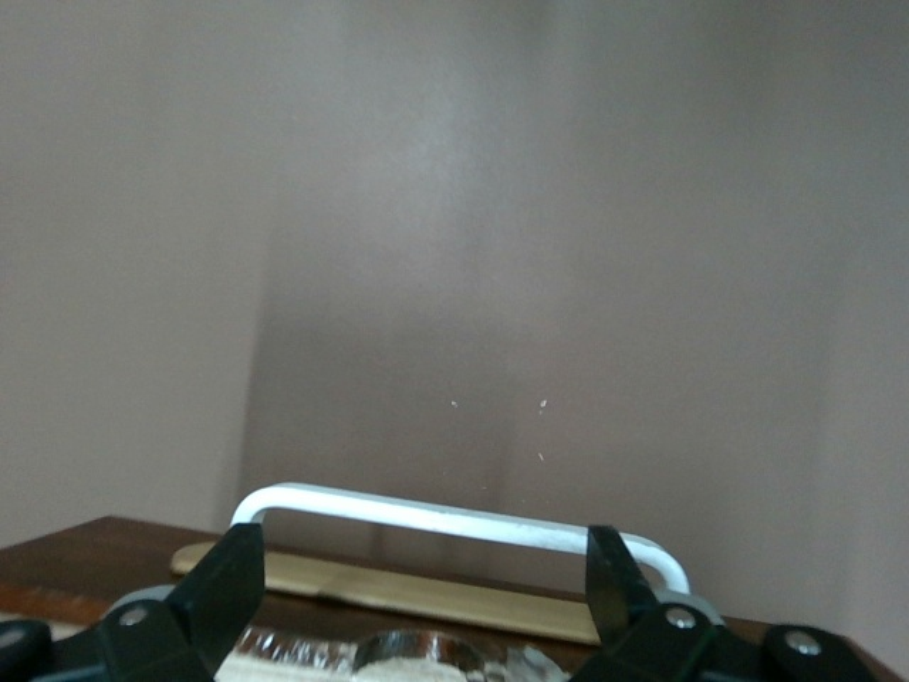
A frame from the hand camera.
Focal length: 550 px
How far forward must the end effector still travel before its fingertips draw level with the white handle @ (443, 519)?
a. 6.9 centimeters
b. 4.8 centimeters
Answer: a
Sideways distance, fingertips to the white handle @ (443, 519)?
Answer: right: 0.4 centimeters
